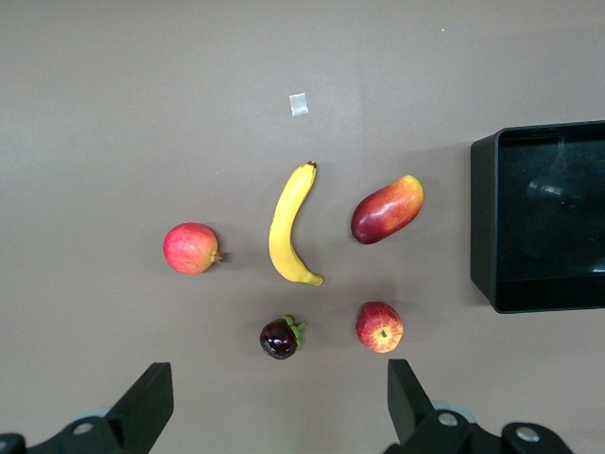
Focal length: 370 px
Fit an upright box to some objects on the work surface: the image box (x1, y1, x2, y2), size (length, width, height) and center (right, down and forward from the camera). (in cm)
red apple: [164, 222, 222, 274], [7.2, 7.0, 6.8], [-16.0, 2.7, 55.1] cm
yellow banana: [268, 162, 324, 286], [18.5, 7.5, 3.3], [-1.2, -0.2, 55.6] cm

